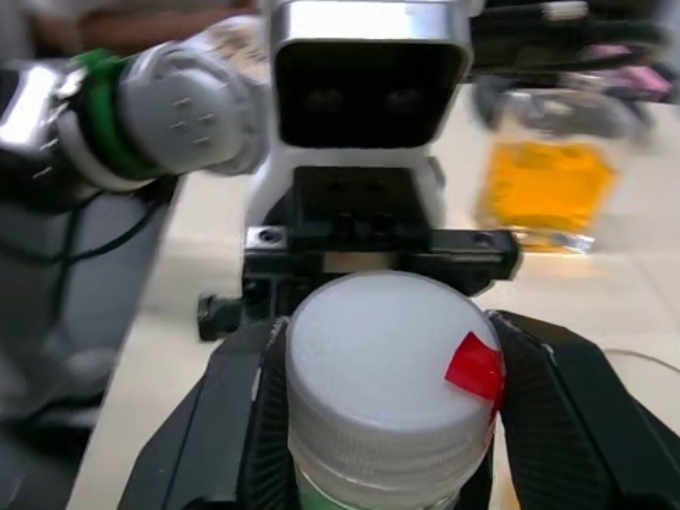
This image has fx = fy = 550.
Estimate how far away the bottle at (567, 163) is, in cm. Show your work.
Real size ≈ 9.6 cm
Edges: (495, 146), (618, 176)
Apparent size = sqrt((618 - 495)^2 + (176 - 146)^2) = 127 px
Depth = focal length * real size / apparent size = 550 * 9.6 / 127 = 41.6 cm
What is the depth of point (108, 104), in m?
0.25
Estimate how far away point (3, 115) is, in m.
0.27
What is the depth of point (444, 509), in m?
0.11
